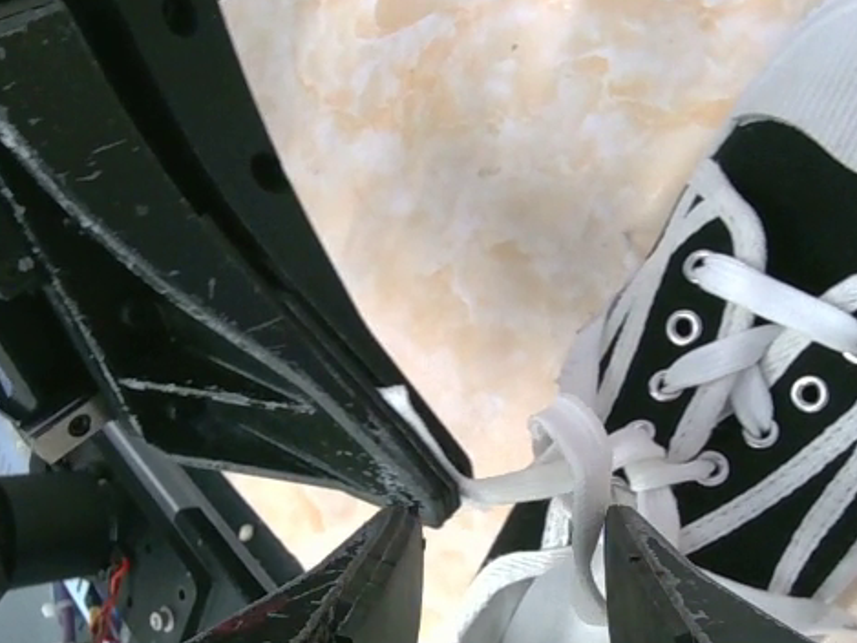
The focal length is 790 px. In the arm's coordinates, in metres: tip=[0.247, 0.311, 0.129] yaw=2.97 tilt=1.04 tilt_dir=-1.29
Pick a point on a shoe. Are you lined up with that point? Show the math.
Shoe: at (804, 366)
Going straight down, the gripper lands at: (739, 487)
Error right in the picture ≈ 0.034 m
Error up in the picture ≈ 0.032 m
Picture right, in the arm's axes = (cos(yaw), sin(yaw)) = (cos(2.97), sin(2.97)) = (-0.985, 0.171)
Picture up, in the arm's axes = (-sin(yaw), cos(yaw)) = (-0.171, -0.985)
Move = error right * picture right + error up * picture up = 0.034 * (-0.985, 0.171) + 0.032 * (-0.171, -0.985) = (-0.039, -0.026) m
Goal = tip + move = (0.247, 0.311) + (-0.039, -0.026) = (0.208, 0.285) m
Distance to move = sqrt((-0.039)^2 + (-0.026)^2) = 0.047 m
Lined up (within 0.02 m)? 0.047 >= 0.02, so no
